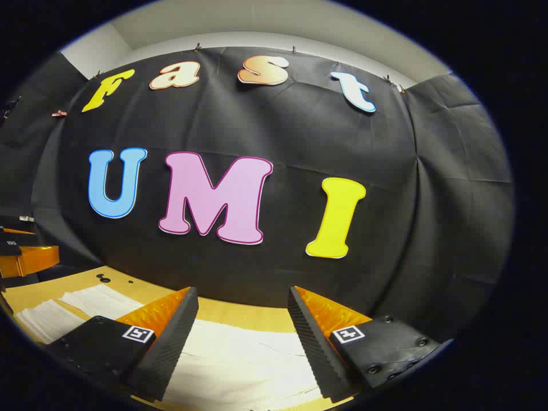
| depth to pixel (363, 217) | 591 mm |
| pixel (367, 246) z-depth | 609 mm |
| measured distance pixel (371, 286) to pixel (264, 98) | 942 mm |
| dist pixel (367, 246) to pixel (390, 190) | 250 mm |
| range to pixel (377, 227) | 603 mm |
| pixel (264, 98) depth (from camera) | 549 mm |
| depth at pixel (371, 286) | 641 mm |
